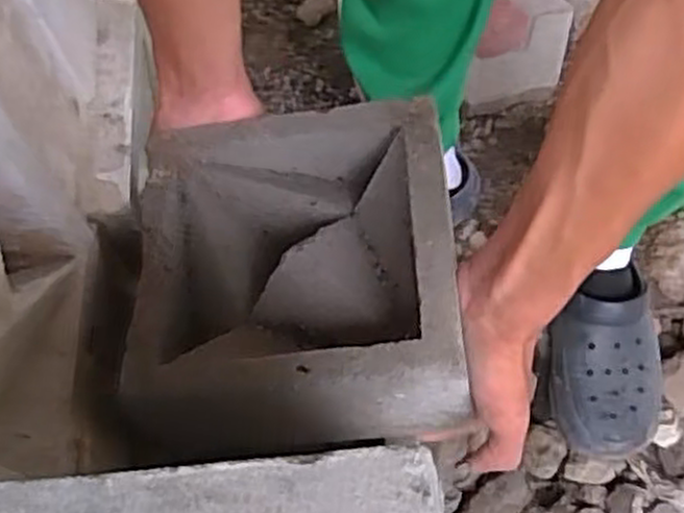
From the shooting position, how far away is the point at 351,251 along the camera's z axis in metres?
0.525

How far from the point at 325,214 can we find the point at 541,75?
1.904 ft

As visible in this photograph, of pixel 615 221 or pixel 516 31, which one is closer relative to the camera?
pixel 615 221

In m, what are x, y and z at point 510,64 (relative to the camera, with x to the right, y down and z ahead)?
(0.215, -0.245, 1.028)

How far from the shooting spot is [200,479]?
0.532 feet

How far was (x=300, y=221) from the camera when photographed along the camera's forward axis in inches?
21.72

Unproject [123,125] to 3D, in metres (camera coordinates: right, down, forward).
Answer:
(-0.163, -0.098, 0.611)

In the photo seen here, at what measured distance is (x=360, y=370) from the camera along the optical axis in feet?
1.470

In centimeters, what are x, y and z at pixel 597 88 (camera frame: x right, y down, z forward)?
(10.8, -7.1, 33.9)

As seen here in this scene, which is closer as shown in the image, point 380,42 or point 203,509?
point 203,509

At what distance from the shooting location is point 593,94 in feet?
1.125

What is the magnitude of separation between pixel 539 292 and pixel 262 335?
18.0 centimetres

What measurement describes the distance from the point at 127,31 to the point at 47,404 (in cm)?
31.7

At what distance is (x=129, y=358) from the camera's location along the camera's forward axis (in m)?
0.481

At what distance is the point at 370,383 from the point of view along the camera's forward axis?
45.1 cm

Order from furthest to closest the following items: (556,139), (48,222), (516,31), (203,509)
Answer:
(516,31) → (48,222) → (556,139) → (203,509)

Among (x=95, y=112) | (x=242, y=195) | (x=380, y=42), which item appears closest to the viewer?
(x=242, y=195)

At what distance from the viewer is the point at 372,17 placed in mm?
744

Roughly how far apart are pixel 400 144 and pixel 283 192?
86 millimetres

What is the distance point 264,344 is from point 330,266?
0.064 metres

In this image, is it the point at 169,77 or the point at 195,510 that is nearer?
the point at 195,510

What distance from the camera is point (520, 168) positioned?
1.022m

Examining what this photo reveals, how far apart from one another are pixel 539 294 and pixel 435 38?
39.5cm
